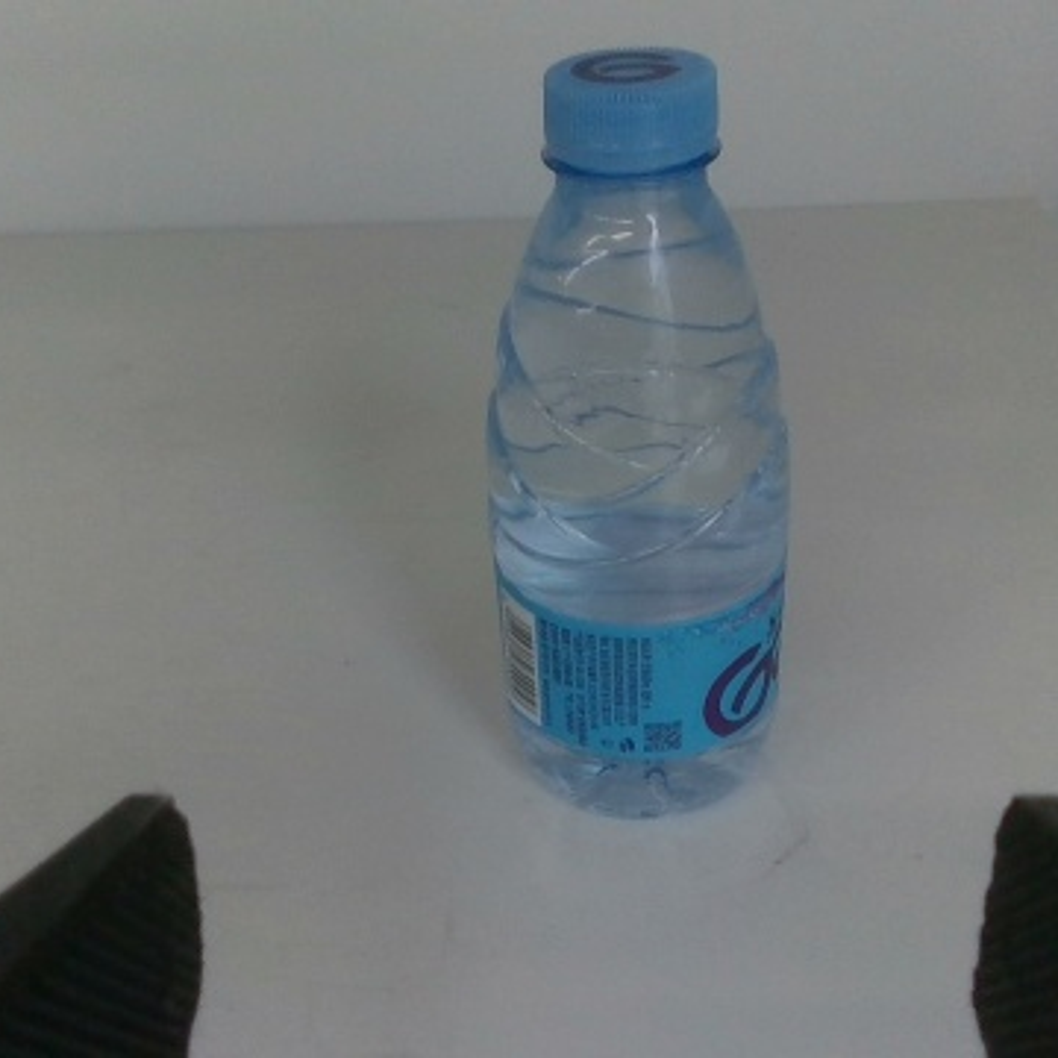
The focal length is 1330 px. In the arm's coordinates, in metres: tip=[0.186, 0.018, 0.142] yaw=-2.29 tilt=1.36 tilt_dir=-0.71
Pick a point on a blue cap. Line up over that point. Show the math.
Blue cap: pixel (630, 98)
Going straight down, the gripper lands: below the image
Offset right in the image ≈ 0.012 m
Offset up in the image ≈ 0.145 m
Image right, in the arm's axes = (cos(yaw), sin(yaw)) = (cos(-2.29), sin(-2.29)) = (-0.659, -0.752)
Image up, in the arm's axes = (-sin(yaw), cos(yaw)) = (0.752, -0.659)
Move = offset right × image right + offset up × image up = 0.012 × (-0.659, -0.752) + 0.145 × (0.752, -0.659) = (0.101, -0.105) m
New position = tip + move = (0.186, 0.018) + (0.101, -0.105) = (0.287, -0.087) m
Length of the move = √(0.101² + (-0.105)²) = 0.146 m
Lined up to begin with (within 0.02 m)? 0.146 ≥ 0.02, so no
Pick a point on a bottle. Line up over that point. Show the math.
Bottle: pixel (636, 415)
Going straight down, the gripper lands: below the image
Offset right in the image ≈ 0.013 m
Offset up in the image ≈ 0.139 m
Image right, in the arm's axes = (cos(yaw), sin(yaw)) = (cos(-2.29), sin(-2.29)) = (-0.659, -0.752)
Image up, in the arm's axes = (-sin(yaw), cos(yaw)) = (0.752, -0.659)
Move = offset right × image right + offset up × image up = 0.013 × (-0.659, -0.752) + 0.139 × (0.752, -0.659) = (0.096, -0.101) m
New position = tip + move = (0.186, 0.018) + (0.096, -0.101) = (0.282, -0.083) m
Length of the move = √(0.096² + (-0.101)²) = 0.139 m
Lined up to begin with (within 0.02 m)? 0.139 ≥ 0.02, so no
